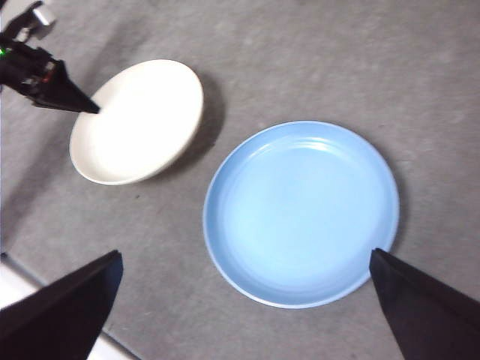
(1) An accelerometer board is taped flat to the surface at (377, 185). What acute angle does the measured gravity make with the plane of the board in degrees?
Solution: 54
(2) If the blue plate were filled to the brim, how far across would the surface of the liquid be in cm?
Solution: 19.1
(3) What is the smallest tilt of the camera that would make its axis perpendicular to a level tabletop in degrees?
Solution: 30
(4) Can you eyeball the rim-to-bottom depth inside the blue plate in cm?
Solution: 2.0
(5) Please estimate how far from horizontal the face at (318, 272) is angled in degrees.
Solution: 14
